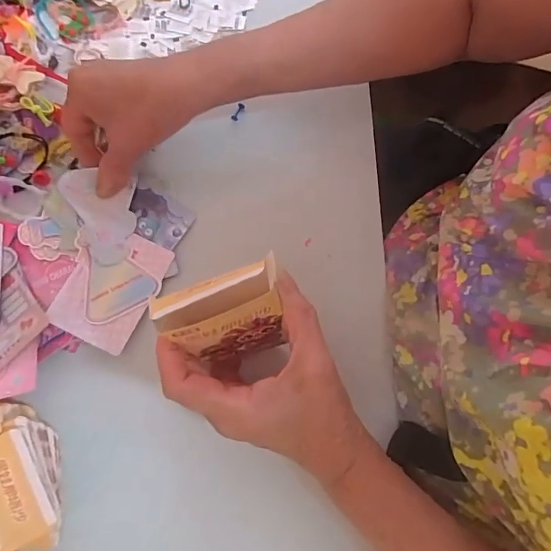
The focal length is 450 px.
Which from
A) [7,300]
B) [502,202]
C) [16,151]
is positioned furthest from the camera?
[16,151]

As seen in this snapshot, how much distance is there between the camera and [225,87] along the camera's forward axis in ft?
0.972

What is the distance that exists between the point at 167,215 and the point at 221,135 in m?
0.086

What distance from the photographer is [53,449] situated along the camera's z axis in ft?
1.013

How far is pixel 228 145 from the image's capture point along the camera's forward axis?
1.239 ft

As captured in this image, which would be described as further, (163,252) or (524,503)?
(163,252)

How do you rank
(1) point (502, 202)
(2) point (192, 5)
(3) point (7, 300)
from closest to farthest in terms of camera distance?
(1) point (502, 202), (3) point (7, 300), (2) point (192, 5)

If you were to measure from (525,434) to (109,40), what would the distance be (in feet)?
1.419

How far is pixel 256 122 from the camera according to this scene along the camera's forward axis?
1.232 ft

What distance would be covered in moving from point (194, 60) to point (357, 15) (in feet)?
0.370

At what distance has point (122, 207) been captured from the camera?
0.350 metres

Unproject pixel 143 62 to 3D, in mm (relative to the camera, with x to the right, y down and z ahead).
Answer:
(-93, -151, 301)

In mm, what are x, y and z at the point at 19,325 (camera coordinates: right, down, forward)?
(-184, 35, 318)

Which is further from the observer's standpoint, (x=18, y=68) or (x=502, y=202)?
(x=18, y=68)

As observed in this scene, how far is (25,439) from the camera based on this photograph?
28.0 cm

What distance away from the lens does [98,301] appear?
1.092 feet

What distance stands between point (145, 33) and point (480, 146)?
332 mm

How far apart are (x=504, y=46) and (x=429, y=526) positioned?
311 mm

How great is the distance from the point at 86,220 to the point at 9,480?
17.9 centimetres

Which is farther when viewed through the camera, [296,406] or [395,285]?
[395,285]

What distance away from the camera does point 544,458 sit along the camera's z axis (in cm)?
20.1

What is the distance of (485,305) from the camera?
0.809 feet

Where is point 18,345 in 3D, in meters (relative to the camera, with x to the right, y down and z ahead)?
(-0.181, 0.048, 0.313)
